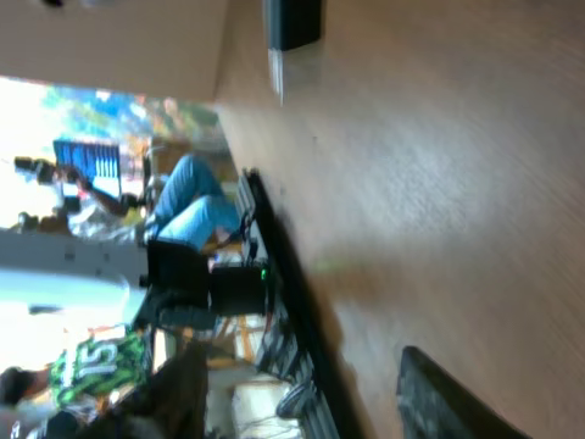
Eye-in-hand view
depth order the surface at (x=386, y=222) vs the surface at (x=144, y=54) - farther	The surface at (x=144, y=54).
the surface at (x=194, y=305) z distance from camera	39.1 cm.
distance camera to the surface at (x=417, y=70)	26.9 cm.
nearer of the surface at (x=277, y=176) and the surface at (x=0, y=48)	The surface at (x=277, y=176).
